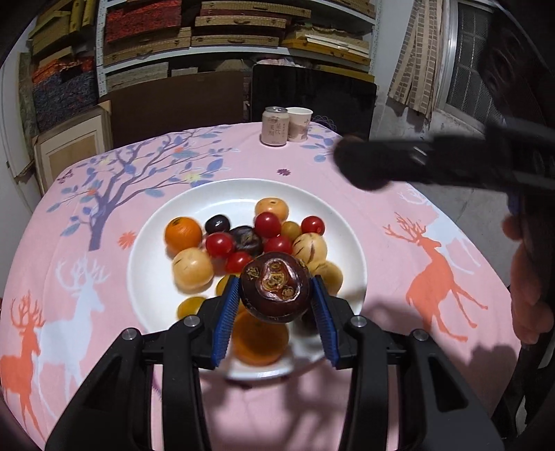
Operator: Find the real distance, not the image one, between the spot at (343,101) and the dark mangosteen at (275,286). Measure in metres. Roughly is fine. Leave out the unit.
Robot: 1.59
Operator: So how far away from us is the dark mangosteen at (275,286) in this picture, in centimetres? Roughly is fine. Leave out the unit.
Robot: 11
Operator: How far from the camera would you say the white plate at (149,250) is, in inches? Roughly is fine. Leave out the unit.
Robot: 8
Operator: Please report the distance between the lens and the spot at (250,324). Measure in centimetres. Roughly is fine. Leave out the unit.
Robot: 15
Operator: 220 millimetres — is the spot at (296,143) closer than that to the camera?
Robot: No
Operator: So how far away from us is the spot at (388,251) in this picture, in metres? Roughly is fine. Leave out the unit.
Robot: 0.27
